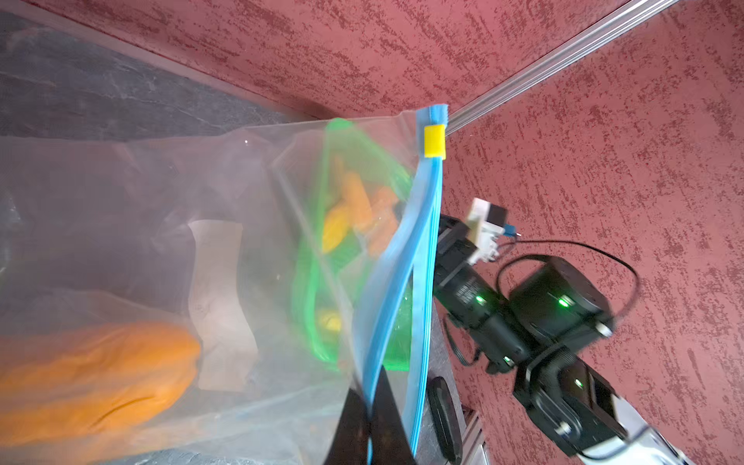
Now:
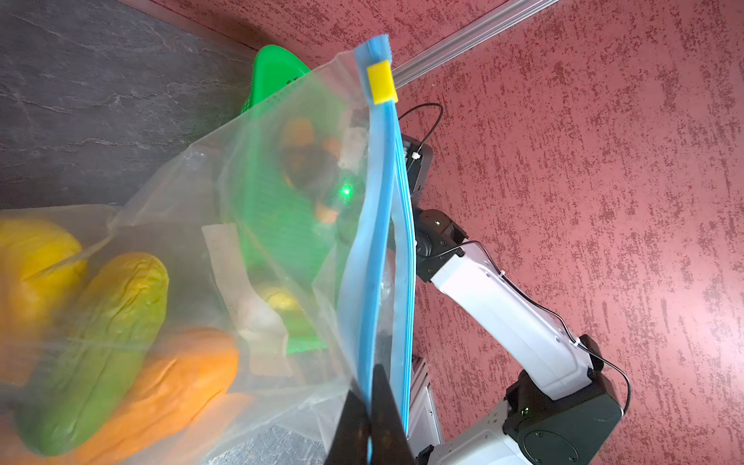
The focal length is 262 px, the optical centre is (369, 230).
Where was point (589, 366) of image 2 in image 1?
moved
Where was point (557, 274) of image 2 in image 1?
[623, 316]
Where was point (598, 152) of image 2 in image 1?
[651, 185]
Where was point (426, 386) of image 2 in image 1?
[480, 444]
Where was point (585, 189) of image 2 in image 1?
[643, 223]
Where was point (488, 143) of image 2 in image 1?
[529, 183]
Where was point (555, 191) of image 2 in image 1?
[608, 226]
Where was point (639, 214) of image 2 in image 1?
[715, 247]
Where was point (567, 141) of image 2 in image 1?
[614, 176]
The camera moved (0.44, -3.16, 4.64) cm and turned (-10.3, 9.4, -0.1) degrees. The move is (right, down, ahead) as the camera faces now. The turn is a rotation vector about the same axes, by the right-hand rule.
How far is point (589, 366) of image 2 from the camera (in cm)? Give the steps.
Same point in image 1: it moved, so can't triangulate
Depth by eye ≈ 27.9 cm
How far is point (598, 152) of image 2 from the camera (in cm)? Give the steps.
Same point in image 1: (651, 185)
Lens distortion: small
Corrected for the turn = (651, 185) rotated by (10.3, -9.4, 0.1) degrees = (581, 145)
Parallax in x = 581 - 598 = -17 px
Pixels from centre = 581 - 369 = 212 px
Depth = (focal length * move right - pixels from centre * move ahead) / parallax = (262 * 0.44 - 212 * 4.64) / (-17) = (115.28 - 983.68) / (-17) = -868.4 / (-17) = 51.1 cm
